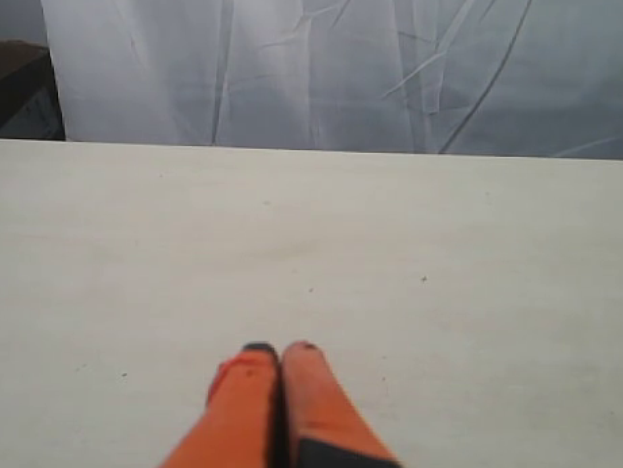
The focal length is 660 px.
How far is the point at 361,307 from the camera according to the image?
1.526 feet

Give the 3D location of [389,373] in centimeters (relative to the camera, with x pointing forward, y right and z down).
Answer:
(41.0, 4.7, 8.5)

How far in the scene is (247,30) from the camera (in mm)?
775

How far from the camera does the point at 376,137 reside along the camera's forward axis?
842 mm

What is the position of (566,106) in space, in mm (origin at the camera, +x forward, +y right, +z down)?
(806, 301, -152)

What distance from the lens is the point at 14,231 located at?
0.539m

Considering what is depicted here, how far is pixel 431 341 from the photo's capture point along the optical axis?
0.438m

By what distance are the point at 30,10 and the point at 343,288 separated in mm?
734

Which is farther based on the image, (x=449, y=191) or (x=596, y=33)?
(x=596, y=33)

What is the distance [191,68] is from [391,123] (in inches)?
10.06

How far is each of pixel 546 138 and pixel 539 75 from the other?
0.082 meters

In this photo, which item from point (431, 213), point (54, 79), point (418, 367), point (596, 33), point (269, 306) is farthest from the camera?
point (54, 79)

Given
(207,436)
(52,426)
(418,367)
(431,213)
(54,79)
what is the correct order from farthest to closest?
(54,79) → (431,213) → (418,367) → (52,426) → (207,436)

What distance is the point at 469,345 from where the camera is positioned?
0.436m

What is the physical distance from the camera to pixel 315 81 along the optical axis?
2.649ft

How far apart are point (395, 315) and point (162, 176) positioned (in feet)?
0.949

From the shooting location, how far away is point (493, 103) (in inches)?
32.00

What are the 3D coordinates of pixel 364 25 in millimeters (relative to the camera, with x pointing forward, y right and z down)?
(773, 61, -243)

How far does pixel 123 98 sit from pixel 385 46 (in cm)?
32.3

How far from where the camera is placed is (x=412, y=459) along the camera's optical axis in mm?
357

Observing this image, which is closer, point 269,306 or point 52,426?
point 52,426

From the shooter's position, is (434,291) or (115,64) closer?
(434,291)

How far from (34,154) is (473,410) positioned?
50.6 cm
